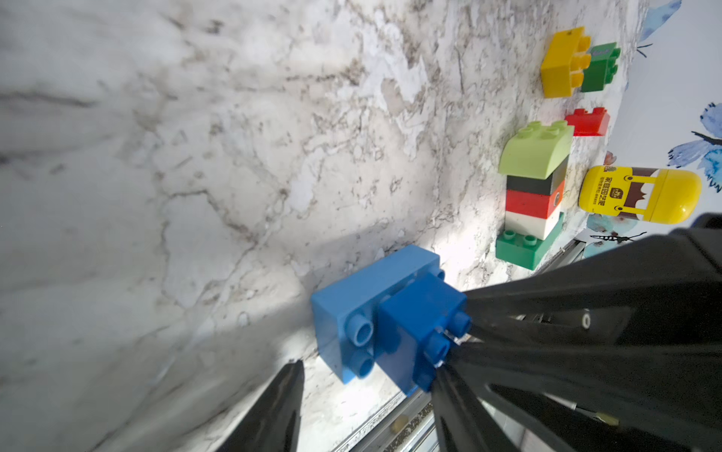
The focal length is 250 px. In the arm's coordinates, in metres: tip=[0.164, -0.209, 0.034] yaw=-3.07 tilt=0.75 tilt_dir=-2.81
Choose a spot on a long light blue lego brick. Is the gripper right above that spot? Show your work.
Long light blue lego brick: at (352, 309)
Going straight down, the gripper lands at: (359, 369)
Error right in the image: about -0.001 m
Error up in the image: about 0.024 m
Image right, in the arm's axes = (cos(yaw), sin(yaw)) = (cos(-3.07), sin(-3.07)) = (-0.997, -0.072)
Image up, in the arm's axes = (-sin(yaw), cos(yaw)) = (0.072, -0.997)
Move = error right * image right + error up * image up = -0.001 * (-0.997, -0.072) + 0.024 * (0.072, -0.997) = (0.003, -0.024) m
New position = tip + move = (0.164, -0.209) + (0.003, -0.024) = (0.167, -0.233) m
Length of the move = sqrt(0.003^2 + (-0.024)^2) = 0.024 m
Lined up (within 0.02 m)? 0.024 >= 0.02, so no
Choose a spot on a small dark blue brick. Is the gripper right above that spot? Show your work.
Small dark blue brick: at (418, 329)
Going straight down, the gripper lands at: (359, 369)
Error right in the image: about 0.012 m
Error up in the image: about 0.021 m
Image right, in the arm's axes = (cos(yaw), sin(yaw)) = (cos(-3.07), sin(-3.07)) = (-0.997, -0.072)
Image up, in the arm's axes = (-sin(yaw), cos(yaw)) = (0.072, -0.997)
Move = error right * image right + error up * image up = 0.012 * (-0.997, -0.072) + 0.021 * (0.072, -0.997) = (-0.010, -0.022) m
New position = tip + move = (0.164, -0.209) + (-0.010, -0.022) = (0.154, -0.231) m
Length of the move = sqrt((-0.010)^2 + (-0.022)^2) = 0.024 m
Lined up (within 0.02 m)? 0.024 >= 0.02, so no
